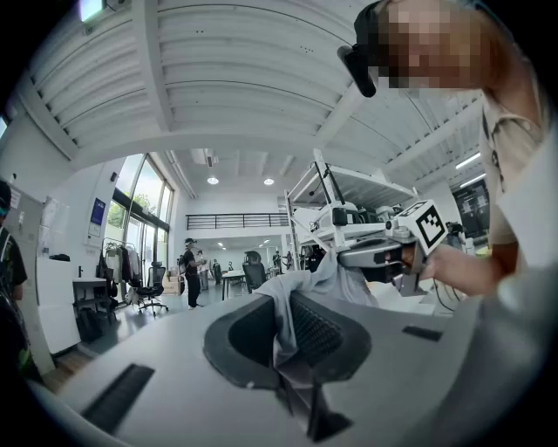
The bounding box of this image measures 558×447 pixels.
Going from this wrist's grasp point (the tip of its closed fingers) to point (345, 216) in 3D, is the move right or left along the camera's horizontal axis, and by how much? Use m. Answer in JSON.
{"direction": "right", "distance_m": 0.356}

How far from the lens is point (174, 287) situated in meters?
3.630

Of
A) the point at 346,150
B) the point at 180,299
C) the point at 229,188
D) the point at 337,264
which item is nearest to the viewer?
the point at 337,264

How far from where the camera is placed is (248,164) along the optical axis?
648.7 cm

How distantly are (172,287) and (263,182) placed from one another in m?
6.969

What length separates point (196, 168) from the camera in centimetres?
546.5

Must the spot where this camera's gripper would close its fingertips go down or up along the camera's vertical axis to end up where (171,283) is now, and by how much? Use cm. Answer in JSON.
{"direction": "down", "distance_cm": 204.3}

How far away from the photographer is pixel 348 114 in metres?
1.209

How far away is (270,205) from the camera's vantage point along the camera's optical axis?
25.603 ft

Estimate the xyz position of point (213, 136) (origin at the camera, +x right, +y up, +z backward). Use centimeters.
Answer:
(-75.7, 99.0, -123.4)

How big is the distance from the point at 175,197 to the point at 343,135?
22.886 ft

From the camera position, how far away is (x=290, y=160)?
648.5 cm

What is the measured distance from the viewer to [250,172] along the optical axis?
23.237ft

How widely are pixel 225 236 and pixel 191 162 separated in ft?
12.926

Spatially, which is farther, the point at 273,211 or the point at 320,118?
the point at 273,211

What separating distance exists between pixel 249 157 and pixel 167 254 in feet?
19.151

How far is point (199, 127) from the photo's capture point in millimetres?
1162

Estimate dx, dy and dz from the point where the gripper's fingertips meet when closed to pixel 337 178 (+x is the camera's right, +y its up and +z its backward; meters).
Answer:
(0.430, 0.399, -0.813)

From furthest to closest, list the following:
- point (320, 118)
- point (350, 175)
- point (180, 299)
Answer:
point (180, 299) > point (320, 118) > point (350, 175)

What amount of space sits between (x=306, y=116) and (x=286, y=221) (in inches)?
257.63

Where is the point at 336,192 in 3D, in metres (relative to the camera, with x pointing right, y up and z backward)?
(0.548, 0.309, -1.212)

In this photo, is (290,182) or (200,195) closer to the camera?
(200,195)

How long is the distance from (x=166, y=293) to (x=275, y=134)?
563.7cm

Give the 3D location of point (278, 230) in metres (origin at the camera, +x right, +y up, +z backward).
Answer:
(-0.090, -0.348, -7.549)

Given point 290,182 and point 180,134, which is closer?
point 180,134

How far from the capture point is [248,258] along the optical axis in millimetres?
1703

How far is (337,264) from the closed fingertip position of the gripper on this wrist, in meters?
0.139
